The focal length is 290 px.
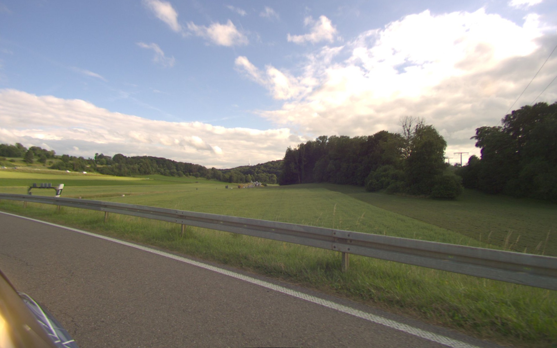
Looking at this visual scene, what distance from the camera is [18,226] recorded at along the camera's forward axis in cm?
908

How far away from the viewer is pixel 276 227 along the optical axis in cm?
3927

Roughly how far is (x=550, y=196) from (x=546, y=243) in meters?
63.4

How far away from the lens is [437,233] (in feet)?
113

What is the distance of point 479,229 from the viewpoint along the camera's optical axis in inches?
1656

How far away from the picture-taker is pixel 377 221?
44628 mm

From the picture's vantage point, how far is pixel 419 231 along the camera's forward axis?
36.2 meters

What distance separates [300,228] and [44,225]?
104ft

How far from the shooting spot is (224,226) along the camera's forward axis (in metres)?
39.9

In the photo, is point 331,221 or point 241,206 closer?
point 331,221

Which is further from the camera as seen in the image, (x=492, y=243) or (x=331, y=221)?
(x=331, y=221)

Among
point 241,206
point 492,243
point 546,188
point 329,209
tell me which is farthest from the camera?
point 546,188

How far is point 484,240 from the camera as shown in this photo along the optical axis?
34.9 meters

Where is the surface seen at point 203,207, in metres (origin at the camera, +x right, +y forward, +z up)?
(-16.46, 67.63, -7.85)

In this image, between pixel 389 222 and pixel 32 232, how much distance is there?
4224 cm

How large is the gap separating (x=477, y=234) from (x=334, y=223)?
18.7 metres

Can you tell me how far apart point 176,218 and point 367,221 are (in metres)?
30.2

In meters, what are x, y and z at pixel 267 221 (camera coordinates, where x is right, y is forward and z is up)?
(-1.02, 44.29, -7.21)

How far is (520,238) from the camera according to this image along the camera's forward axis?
35.2 meters

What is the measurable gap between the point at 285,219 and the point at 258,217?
5.69 metres

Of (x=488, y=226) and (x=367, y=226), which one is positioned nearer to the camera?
(x=367, y=226)

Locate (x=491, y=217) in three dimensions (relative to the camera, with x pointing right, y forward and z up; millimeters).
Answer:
(39105, 52160, -7864)

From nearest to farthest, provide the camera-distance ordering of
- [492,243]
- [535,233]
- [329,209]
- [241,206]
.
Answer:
[492,243]
[535,233]
[329,209]
[241,206]
